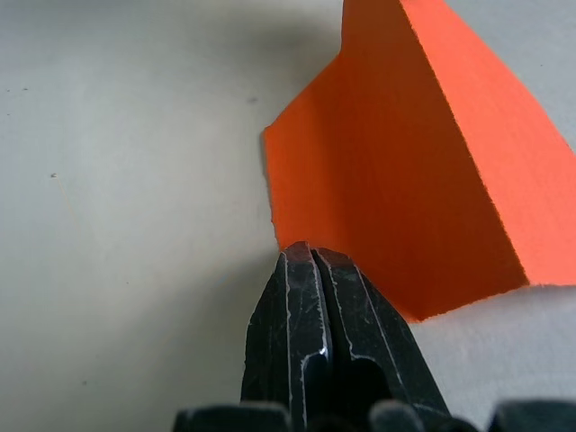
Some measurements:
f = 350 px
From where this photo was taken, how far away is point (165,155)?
About 12.4cm.
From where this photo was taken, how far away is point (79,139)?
About 12.5cm.
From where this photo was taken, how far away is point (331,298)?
About 7.1cm.
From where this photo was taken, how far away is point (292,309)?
About 6.6cm.
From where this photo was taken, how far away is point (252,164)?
About 12.4cm.
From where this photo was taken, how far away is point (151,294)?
About 10.3cm.
